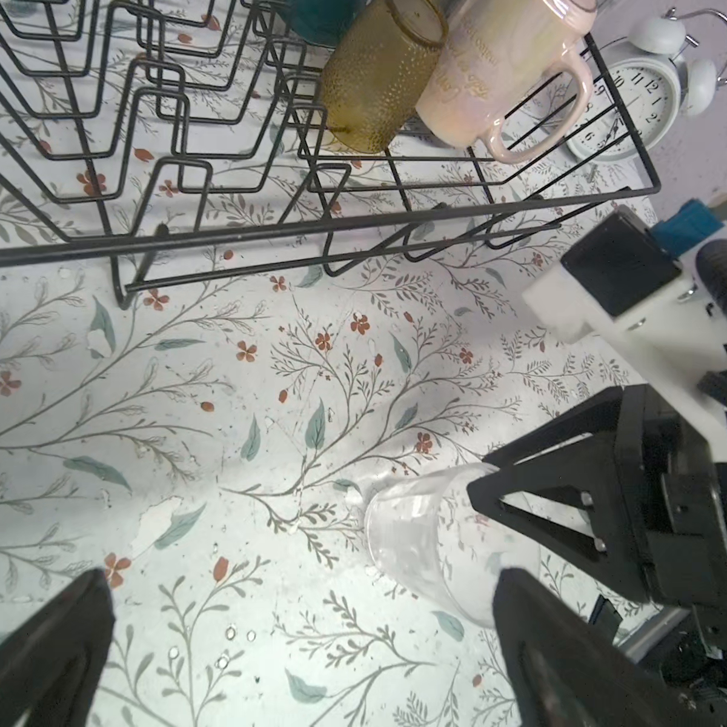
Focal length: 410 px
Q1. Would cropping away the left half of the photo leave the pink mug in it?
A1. yes

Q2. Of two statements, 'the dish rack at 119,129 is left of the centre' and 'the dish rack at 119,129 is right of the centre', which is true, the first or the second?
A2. the first

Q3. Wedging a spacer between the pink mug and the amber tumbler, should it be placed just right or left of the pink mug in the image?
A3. left

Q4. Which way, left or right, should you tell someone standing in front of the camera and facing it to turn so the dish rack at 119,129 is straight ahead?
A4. right

